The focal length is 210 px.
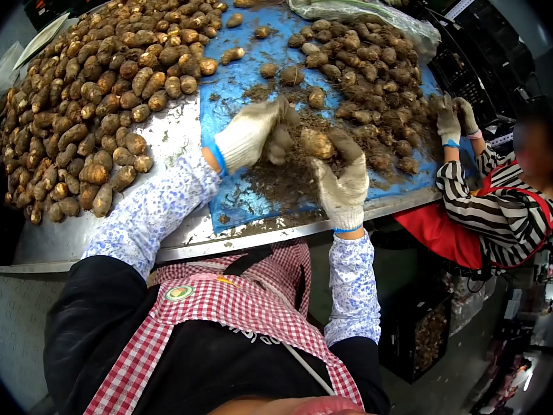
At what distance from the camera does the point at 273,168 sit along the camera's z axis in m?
0.397

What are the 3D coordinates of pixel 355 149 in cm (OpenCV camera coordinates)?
(10.0, -7.3, 24.9)

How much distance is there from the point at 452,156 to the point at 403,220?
0.276m

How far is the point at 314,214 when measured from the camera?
0.412 meters

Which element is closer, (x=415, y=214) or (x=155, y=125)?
(x=155, y=125)

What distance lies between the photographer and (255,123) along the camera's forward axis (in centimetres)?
27.6

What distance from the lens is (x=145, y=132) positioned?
0.371 m

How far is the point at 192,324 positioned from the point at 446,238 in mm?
766

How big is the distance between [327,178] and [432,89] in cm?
83.7

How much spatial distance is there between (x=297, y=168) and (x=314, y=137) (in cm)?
13.5

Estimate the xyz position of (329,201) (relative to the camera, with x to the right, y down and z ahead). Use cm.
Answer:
(7.4, -0.8, 29.0)

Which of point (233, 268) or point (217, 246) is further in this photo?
point (233, 268)

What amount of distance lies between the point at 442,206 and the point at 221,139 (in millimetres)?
705

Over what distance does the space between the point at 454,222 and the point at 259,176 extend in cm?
65.0

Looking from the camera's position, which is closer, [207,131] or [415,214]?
[207,131]

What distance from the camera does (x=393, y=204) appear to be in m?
0.444

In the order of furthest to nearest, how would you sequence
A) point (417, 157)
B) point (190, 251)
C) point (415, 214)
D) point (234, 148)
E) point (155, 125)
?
point (415, 214) > point (417, 157) > point (155, 125) > point (190, 251) > point (234, 148)

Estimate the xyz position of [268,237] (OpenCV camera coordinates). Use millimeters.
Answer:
(-13, 53, 371)

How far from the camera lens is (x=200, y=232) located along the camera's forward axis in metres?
0.367

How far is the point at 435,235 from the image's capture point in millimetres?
571

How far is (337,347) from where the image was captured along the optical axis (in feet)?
0.926

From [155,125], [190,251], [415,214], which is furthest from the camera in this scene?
[415,214]

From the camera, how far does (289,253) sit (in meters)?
0.602
